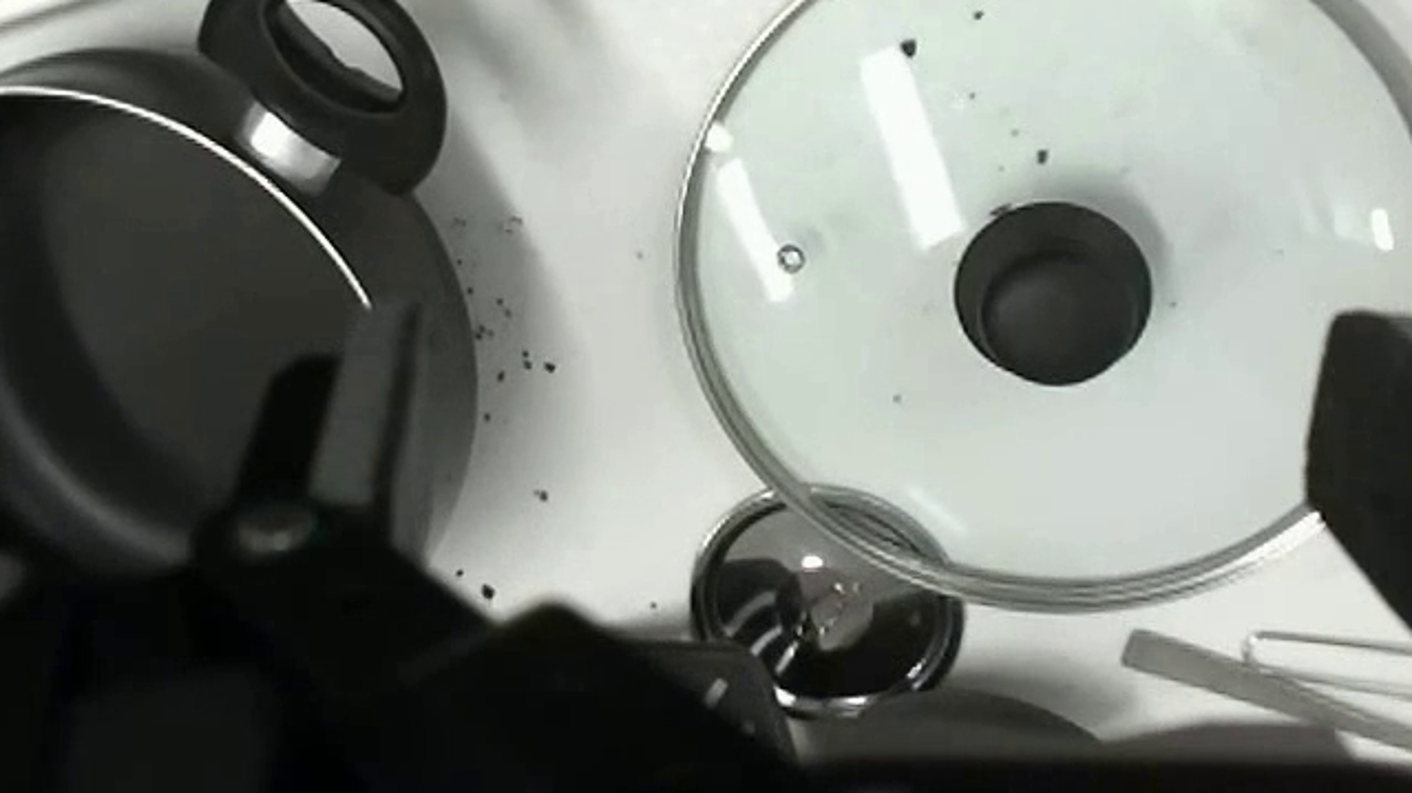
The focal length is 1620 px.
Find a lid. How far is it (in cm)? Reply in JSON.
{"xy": [807, 606], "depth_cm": 60.6}
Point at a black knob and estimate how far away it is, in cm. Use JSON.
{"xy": [1052, 292], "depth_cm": 49.6}
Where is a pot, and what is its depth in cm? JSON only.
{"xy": [120, 226], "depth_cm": 63.0}
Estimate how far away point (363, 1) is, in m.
0.457
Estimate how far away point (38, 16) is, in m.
0.587
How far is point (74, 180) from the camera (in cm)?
62.7
